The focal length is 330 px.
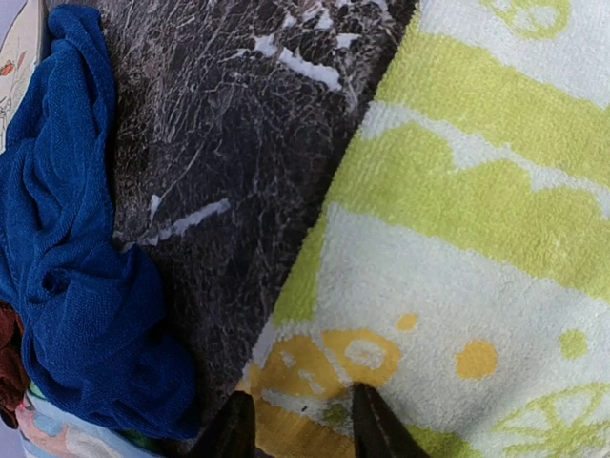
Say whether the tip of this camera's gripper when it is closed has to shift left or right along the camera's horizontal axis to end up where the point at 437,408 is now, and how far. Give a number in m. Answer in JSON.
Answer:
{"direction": "right", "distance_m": 0.037}

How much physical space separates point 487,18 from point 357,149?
1.91 inches

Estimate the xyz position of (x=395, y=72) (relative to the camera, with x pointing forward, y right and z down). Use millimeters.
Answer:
(74, 25, -40)

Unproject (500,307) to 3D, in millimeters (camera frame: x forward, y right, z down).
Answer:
(69, 50, 19)

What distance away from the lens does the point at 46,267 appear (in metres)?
0.137

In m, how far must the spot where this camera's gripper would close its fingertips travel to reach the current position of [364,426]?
0.021

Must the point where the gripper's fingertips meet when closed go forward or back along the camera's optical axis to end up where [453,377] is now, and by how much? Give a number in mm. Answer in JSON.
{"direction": "back", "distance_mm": 18}

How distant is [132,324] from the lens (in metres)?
0.115

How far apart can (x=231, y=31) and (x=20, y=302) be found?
0.206 metres

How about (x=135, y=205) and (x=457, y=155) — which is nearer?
(x=457, y=155)

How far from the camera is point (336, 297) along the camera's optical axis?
3.31 inches

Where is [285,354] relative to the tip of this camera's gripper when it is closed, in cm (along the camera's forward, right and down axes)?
(0.0, -0.6, -1.7)

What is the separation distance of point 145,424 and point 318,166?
0.141 metres

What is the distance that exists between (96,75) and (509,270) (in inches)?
7.03

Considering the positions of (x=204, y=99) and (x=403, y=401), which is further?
(x=204, y=99)

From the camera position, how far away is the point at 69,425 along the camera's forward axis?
0.166m

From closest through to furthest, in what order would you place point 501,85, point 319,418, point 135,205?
1. point 501,85
2. point 319,418
3. point 135,205

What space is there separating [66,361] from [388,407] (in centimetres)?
12.7

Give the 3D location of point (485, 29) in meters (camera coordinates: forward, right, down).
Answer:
(0.060, 0.046, -0.049)

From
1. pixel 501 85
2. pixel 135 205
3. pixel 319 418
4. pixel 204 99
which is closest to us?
pixel 501 85

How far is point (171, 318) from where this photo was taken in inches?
5.26

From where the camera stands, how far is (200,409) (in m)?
0.132

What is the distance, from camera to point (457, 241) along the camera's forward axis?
0.072 meters

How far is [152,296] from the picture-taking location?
0.404 ft

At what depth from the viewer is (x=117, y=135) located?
0.467 ft
